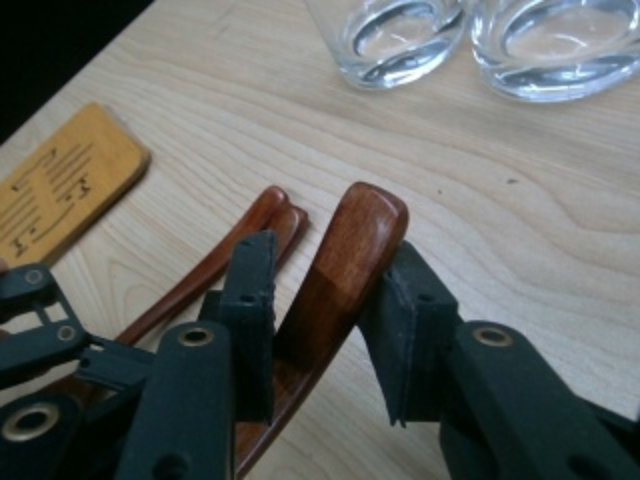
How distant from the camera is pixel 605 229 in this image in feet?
0.45

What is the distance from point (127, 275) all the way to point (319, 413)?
0.13 meters

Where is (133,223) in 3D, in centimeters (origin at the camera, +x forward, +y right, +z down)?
(23.7, -10.6, -1.0)

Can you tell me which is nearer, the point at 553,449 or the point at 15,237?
the point at 553,449

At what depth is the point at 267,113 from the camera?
0.24 metres

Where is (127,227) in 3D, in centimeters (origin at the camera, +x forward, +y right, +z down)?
(23.7, -10.9, -0.7)

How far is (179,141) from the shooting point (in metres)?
0.27

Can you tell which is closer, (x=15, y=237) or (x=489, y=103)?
(x=489, y=103)

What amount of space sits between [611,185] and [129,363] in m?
0.16

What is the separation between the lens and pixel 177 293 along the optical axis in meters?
0.18

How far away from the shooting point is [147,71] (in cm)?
34.6

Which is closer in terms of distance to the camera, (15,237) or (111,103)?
(15,237)

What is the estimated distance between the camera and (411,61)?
0.20m

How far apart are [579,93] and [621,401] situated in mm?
108

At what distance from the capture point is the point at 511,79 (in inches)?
6.71

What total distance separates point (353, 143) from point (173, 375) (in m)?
0.16

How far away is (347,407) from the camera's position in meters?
0.14

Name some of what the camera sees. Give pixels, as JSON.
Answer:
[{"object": "spoon", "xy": [341, 271]}]
